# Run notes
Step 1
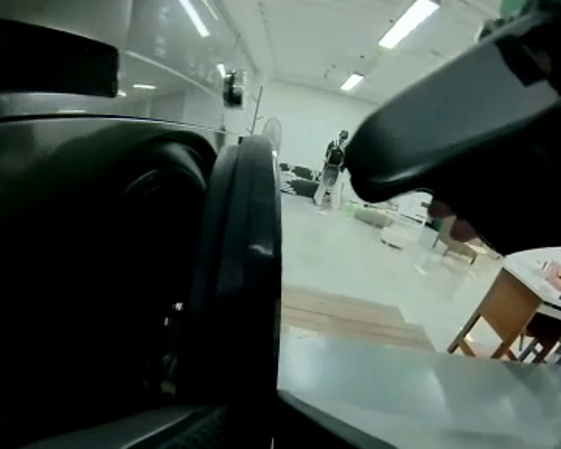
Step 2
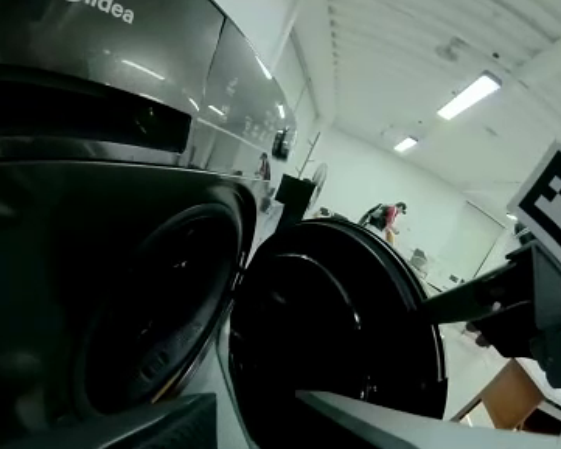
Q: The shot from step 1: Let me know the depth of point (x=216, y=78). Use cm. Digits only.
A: 27
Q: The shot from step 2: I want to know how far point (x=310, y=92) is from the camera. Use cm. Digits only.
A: 356
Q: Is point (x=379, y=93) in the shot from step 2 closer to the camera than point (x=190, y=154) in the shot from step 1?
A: no
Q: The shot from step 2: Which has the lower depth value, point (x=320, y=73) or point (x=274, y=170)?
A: point (x=274, y=170)
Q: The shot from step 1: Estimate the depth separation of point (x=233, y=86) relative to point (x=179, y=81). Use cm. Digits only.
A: 16
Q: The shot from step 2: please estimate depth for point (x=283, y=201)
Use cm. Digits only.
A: 219
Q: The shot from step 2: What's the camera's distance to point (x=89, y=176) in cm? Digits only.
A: 11
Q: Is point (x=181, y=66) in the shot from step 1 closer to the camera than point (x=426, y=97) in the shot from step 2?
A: yes
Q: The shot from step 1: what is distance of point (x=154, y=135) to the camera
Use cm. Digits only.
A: 17
